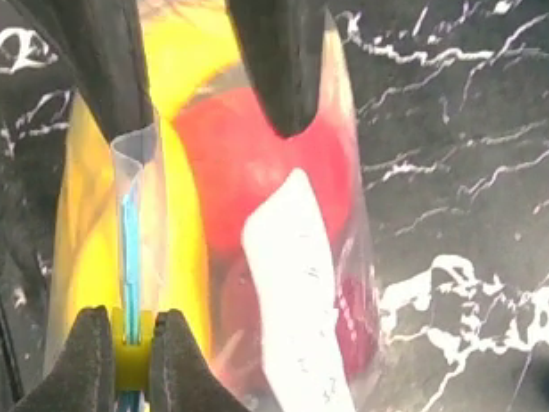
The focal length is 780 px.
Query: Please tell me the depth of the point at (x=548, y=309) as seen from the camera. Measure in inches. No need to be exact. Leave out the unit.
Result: 16
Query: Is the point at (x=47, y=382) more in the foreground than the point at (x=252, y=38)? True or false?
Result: True
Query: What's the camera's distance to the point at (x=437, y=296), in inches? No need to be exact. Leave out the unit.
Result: 16
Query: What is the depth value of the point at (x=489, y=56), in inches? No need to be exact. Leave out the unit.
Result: 17
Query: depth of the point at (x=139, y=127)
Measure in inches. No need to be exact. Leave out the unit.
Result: 5
